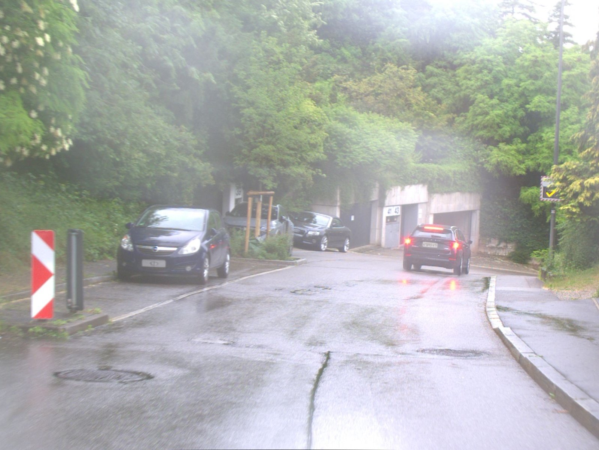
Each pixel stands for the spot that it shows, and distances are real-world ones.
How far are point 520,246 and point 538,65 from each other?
9.74 meters

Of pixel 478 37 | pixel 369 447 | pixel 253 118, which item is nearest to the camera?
pixel 369 447

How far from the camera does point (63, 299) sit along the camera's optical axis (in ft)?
47.2

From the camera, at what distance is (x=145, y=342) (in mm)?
14379

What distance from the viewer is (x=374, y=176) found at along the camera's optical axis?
5821cm

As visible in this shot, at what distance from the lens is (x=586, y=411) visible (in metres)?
9.78

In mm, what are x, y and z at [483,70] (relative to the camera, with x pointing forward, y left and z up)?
(71548, -10209, 8533)

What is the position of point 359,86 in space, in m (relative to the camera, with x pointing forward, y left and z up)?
(66.62, -3.14, 7.12)

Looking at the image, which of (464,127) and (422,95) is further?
(464,127)

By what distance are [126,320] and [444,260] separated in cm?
2228

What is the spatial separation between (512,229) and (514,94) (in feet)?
23.9

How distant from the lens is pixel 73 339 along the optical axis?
14.4 metres

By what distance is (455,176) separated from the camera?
66.0 m

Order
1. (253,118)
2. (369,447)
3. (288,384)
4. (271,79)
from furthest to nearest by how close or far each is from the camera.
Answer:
1. (271,79)
2. (253,118)
3. (288,384)
4. (369,447)

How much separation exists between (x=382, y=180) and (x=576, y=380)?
46.7m

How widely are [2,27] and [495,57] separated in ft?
178

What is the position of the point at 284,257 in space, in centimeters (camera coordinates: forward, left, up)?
(3428, 41, -87)

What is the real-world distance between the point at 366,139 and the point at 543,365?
43.0 metres

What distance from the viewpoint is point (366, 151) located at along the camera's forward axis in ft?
180

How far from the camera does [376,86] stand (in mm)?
64995

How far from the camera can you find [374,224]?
60329 millimetres

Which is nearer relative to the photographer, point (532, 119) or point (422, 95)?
point (422, 95)

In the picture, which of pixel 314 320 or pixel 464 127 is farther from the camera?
pixel 464 127
